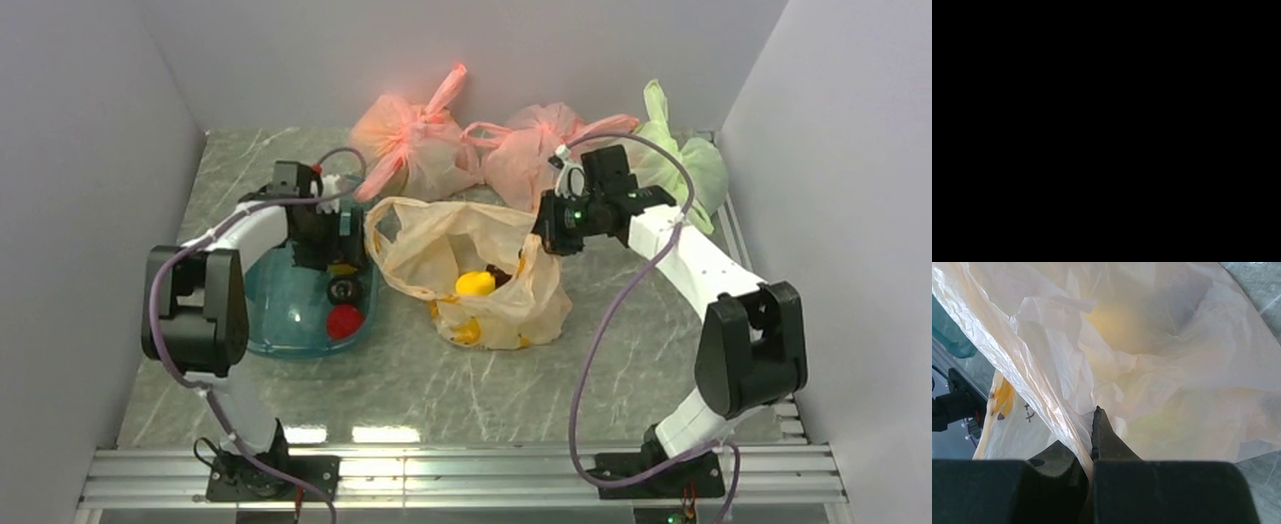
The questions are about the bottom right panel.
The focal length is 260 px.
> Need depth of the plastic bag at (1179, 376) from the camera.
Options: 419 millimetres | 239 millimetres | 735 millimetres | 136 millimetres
239 millimetres
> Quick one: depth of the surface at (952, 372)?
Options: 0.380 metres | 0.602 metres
0.602 metres
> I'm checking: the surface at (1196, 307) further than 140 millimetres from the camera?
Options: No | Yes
Yes
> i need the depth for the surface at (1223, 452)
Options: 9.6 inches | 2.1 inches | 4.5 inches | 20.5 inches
9.6 inches
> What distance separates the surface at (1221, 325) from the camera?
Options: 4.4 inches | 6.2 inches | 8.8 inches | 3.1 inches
8.8 inches
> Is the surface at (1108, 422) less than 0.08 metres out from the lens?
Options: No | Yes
No
